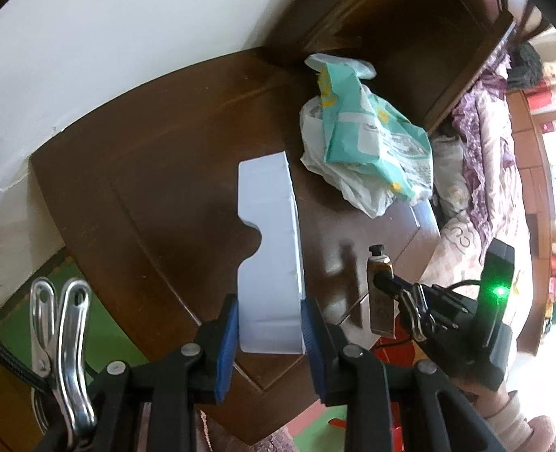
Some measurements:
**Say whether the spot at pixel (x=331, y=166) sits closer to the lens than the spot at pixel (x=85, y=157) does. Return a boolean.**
false

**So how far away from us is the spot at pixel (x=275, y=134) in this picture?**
roughly 257 millimetres

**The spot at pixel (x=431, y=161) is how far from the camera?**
roughly 289 millimetres

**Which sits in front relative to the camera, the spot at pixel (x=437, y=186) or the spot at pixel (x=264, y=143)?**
the spot at pixel (x=264, y=143)

